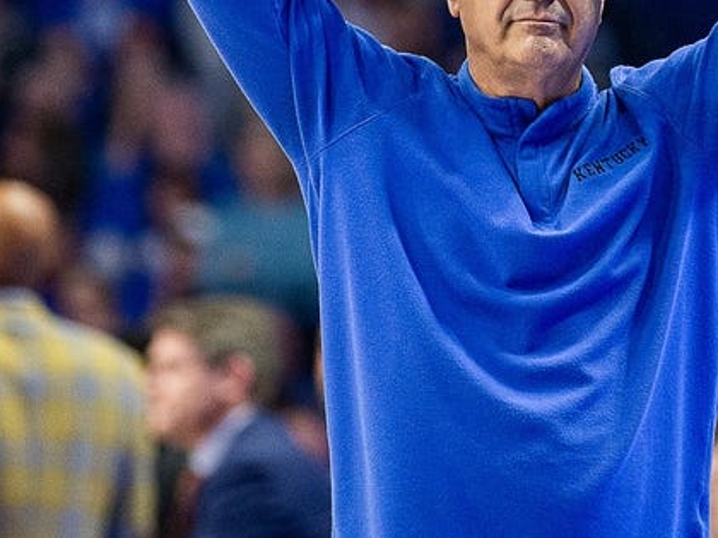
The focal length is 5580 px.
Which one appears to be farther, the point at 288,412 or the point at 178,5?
the point at 178,5

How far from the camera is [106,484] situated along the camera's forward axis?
450 inches

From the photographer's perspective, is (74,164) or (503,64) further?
(74,164)

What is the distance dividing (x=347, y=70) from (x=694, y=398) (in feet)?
1.99

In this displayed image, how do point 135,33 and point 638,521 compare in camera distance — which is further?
point 135,33

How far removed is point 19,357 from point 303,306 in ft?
29.9

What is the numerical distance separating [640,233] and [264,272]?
13.4 m

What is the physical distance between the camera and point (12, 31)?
2310 cm

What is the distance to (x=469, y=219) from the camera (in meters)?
6.67

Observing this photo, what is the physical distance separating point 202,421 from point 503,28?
20.4ft

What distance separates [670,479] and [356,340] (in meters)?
0.42

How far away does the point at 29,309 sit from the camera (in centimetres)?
1141

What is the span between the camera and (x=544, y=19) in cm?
676

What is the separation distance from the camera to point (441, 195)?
22.1ft

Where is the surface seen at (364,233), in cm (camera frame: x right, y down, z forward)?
(1, -4, 674)

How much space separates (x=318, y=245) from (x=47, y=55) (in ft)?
50.7

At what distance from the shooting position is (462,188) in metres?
6.71

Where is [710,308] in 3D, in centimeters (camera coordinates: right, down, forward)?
(43, 5, 681)

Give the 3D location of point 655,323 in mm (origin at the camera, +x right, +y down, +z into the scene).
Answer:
(354, 65, 6669)

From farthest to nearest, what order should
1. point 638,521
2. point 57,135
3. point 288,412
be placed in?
point 57,135 > point 288,412 > point 638,521

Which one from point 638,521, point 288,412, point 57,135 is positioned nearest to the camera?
point 638,521

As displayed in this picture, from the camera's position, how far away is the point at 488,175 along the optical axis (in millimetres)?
6751

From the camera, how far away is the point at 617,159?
22.3 ft
